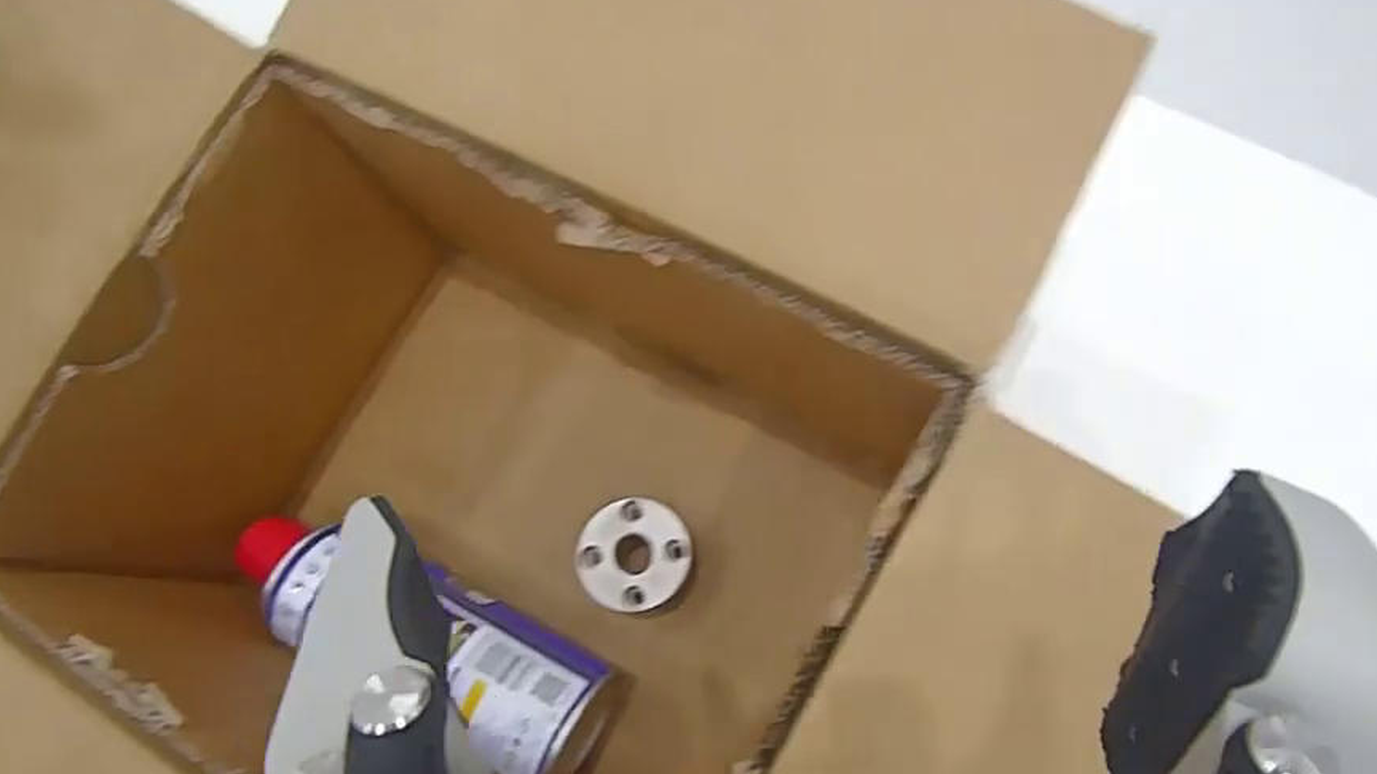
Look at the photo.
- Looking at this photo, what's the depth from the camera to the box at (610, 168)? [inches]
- 10 in.
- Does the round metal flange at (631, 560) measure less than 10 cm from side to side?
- Yes.
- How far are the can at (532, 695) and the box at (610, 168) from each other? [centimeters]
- 22 cm.
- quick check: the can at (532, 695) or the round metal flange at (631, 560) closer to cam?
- The can.
